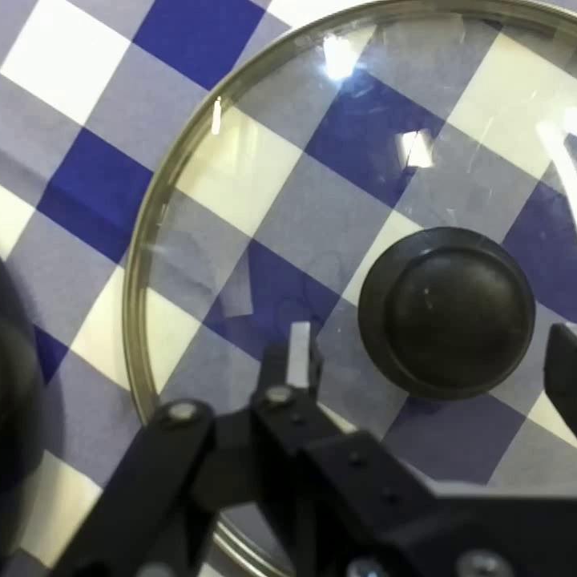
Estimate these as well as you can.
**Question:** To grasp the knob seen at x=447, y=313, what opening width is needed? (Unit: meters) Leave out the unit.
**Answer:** 0.056

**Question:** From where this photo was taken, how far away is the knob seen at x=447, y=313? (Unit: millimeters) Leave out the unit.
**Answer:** 182

